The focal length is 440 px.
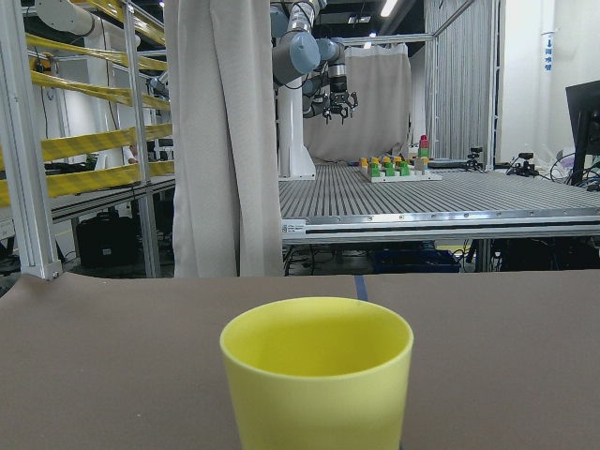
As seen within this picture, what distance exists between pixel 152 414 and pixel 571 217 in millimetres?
1111

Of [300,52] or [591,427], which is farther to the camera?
[300,52]

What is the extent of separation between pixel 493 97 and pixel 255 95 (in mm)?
1545

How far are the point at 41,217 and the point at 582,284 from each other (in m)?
0.619

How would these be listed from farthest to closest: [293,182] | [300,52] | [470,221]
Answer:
[293,182] > [300,52] > [470,221]

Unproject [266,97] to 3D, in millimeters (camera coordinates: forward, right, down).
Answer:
(1057, -82, -316)

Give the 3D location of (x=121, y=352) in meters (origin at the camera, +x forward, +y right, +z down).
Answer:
(0.357, -0.147, 0.103)

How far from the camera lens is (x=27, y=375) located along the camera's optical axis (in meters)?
0.327

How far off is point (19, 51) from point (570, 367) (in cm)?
61.1

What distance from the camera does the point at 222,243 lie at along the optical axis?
1.032 metres

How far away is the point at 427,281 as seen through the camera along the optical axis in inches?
19.46

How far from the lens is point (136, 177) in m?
2.239

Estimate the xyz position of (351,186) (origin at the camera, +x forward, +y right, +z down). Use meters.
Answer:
(1.794, 0.208, -0.171)

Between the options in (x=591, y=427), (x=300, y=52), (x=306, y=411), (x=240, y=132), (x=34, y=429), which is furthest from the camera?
(x=300, y=52)

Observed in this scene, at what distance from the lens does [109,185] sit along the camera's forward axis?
1969mm

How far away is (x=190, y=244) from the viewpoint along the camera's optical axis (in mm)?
1054

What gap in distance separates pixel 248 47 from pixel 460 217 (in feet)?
2.136

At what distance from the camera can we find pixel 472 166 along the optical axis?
2255 millimetres

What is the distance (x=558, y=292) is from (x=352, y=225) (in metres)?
0.679

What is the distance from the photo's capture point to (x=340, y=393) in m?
0.147

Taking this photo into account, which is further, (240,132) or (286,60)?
(286,60)

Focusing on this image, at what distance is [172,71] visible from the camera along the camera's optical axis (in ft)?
3.316
